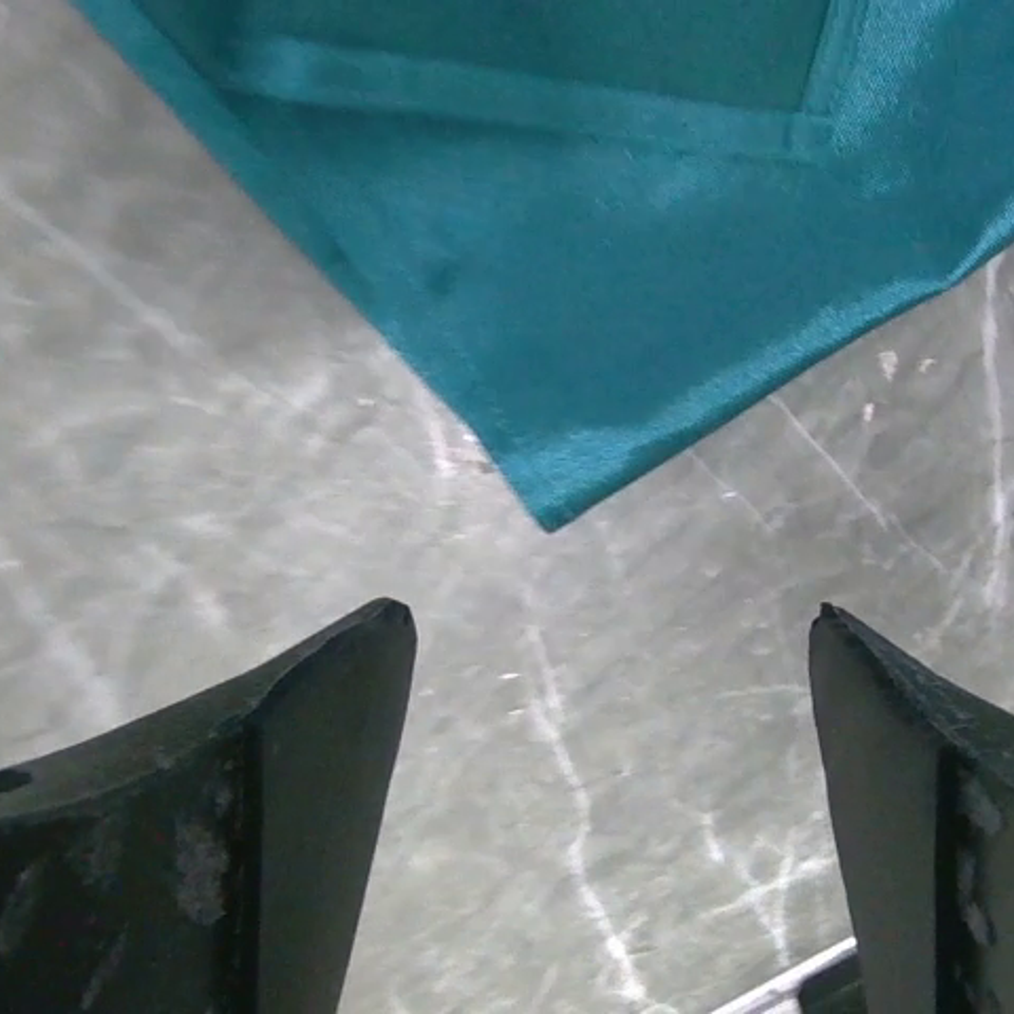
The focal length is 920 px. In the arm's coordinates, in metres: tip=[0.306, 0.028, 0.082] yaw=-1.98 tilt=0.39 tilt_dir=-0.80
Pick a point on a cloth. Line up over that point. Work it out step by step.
Cloth: pixel (624, 195)
Going straight down, the gripper lands at: (578, 469)
Gap right in the picture ≈ 0.012 m
Gap up in the picture ≈ 0.053 m
Picture right, in the arm's axes = (cos(yaw), sin(yaw)) = (cos(-1.98), sin(-1.98)) = (-0.398, -0.917)
Picture up, in the arm's axes = (-sin(yaw), cos(yaw)) = (0.917, -0.398)
Move = gap right × picture right + gap up × picture up = 0.012 × (-0.398, -0.917) + 0.053 × (0.917, -0.398) = (0.044, -0.032) m
Target = tip + move = (0.306, 0.028) + (0.044, -0.032) = (0.350, -0.004) m
Length of the move = √(0.044² + (-0.032)²) = 0.054 m
Lined up already (within 0.02 m)? 0.054 ≥ 0.02, so no
